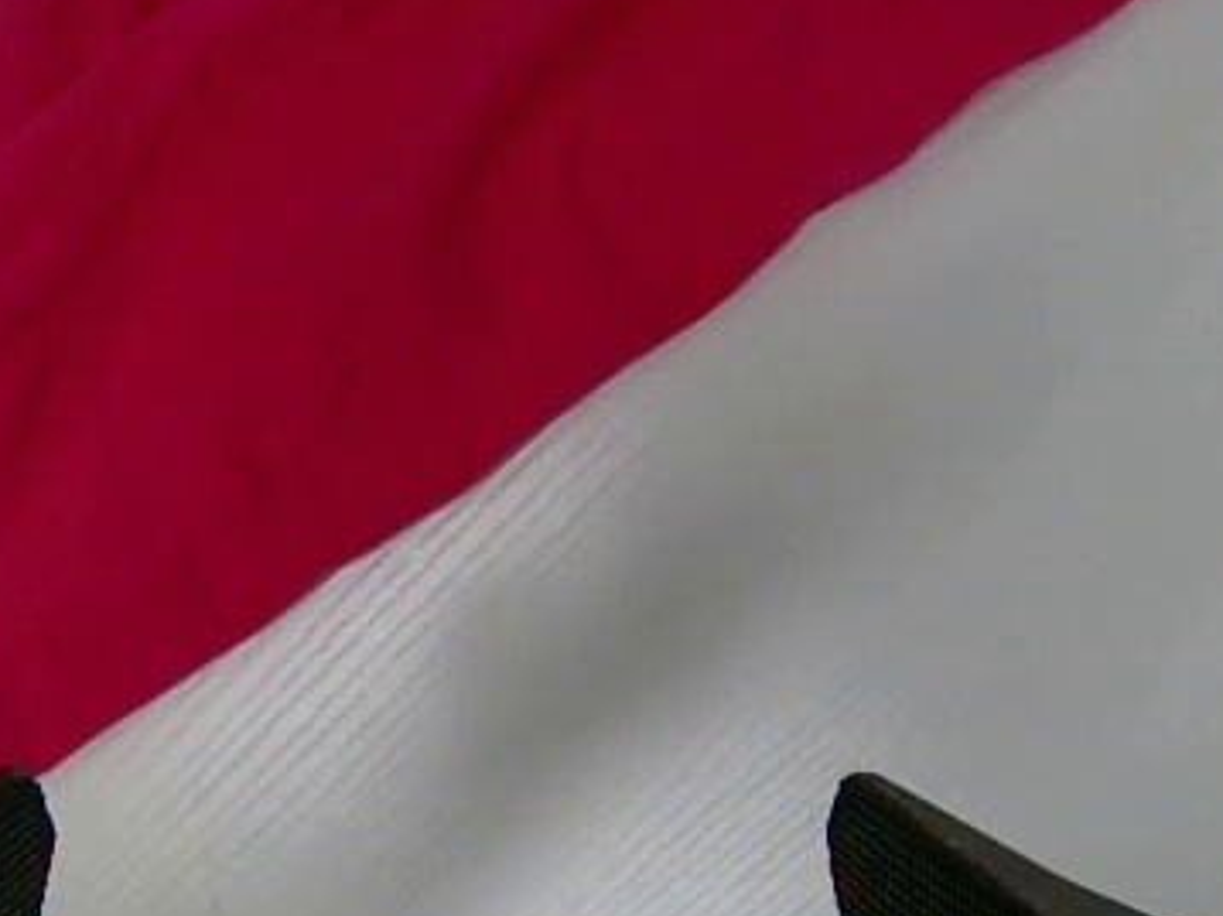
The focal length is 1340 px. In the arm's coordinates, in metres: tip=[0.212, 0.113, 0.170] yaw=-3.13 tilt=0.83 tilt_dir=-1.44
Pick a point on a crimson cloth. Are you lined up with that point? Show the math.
Crimson cloth: pixel (288, 155)
Going straight down, the gripper lands at: (531, 676)
Error right in the picture ≈ -0.054 m
Error up in the picture ≈ 0.115 m
Picture right, in the arm's axes = (cos(yaw), sin(yaw)) = (cos(-3.13), sin(-3.13)) = (-1.000, -0.012)
Picture up, in the arm's axes = (-sin(yaw), cos(yaw)) = (0.012, -1.000)
Move = error right * picture right + error up * picture up = -0.054 * (-1.000, -0.012) + 0.115 * (0.012, -1.000) = (0.055, -0.114) m
New position = tip + move = (0.212, 0.113) + (0.055, -0.114) = (0.267, -0.001) m
Length of the move = sqrt(0.055^2 + (-0.114)^2) = 0.127 m
Lined up (within 0.02 m)? 0.127 >= 0.02, so no
